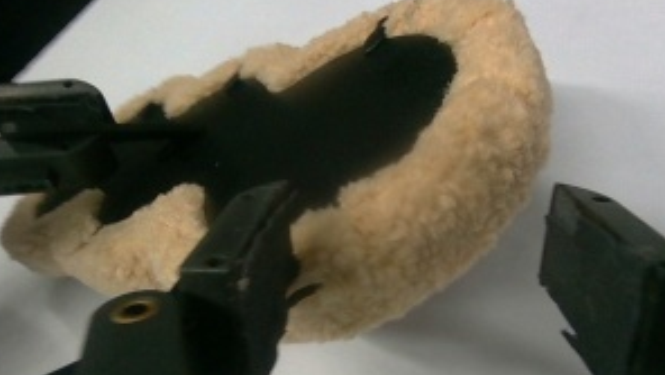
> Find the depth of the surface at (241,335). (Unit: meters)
~0.073 m
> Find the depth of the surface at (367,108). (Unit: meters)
~0.156 m
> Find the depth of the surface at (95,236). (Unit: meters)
~0.193 m
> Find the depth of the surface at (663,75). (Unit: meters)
~0.188 m
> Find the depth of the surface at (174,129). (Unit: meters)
~0.205 m
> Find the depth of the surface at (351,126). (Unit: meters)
~0.155 m
